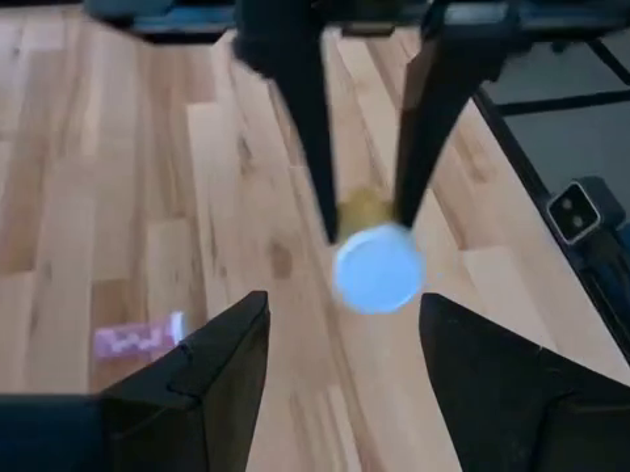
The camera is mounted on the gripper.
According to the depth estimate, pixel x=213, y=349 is 72 mm from the camera.
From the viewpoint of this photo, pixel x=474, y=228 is 392 mm away.
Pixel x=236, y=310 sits 91 mm from the camera.
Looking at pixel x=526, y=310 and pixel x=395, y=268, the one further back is pixel x=526, y=310.
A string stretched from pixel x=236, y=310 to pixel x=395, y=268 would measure 54 mm.
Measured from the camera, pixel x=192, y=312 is 331 mm away.
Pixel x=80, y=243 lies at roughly 355 mm from the camera.
